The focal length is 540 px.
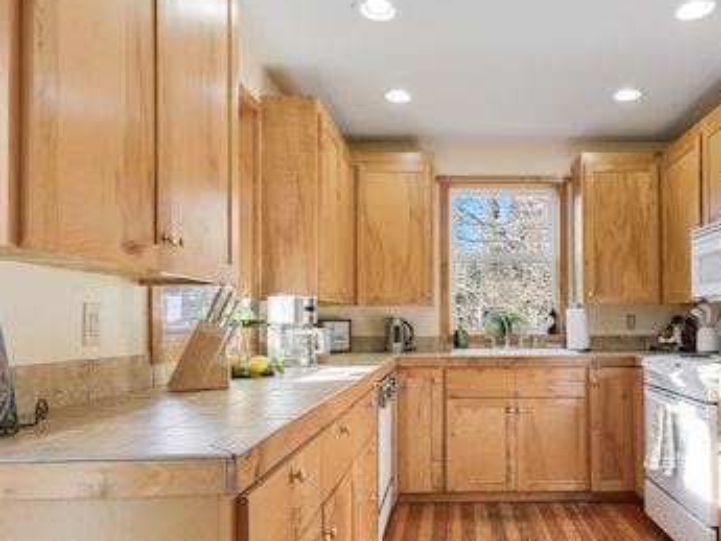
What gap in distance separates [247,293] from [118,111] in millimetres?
1672

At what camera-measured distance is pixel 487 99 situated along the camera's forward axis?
3.37m

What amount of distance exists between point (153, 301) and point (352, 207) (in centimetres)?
207

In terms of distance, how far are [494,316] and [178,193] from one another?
9.81 ft

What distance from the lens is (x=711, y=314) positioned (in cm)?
321

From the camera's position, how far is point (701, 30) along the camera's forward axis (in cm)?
247

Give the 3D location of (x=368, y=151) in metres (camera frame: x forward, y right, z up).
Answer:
(4.24, 0.11, 0.86)

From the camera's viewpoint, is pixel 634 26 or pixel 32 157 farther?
pixel 634 26

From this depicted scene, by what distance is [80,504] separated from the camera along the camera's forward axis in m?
0.88

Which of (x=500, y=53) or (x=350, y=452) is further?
(x=500, y=53)

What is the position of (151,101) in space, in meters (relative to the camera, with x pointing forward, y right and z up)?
(1.31, -0.43, 0.35)

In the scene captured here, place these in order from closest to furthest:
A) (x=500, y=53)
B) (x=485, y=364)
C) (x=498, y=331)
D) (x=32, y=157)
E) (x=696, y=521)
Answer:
(x=32, y=157) < (x=696, y=521) < (x=500, y=53) < (x=485, y=364) < (x=498, y=331)

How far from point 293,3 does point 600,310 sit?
2.81 metres

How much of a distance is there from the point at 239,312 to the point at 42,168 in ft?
5.46

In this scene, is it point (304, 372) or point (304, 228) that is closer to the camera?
point (304, 372)

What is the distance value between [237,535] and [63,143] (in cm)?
71

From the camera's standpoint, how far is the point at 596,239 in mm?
3544

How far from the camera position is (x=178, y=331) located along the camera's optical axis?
212cm

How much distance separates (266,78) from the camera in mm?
3158

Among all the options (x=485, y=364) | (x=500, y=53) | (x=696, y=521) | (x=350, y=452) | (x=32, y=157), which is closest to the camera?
(x=32, y=157)

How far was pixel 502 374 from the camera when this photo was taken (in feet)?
10.9

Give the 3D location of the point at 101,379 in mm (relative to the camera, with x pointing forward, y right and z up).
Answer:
(1632, -700, -317)

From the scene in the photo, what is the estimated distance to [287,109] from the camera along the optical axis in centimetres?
301
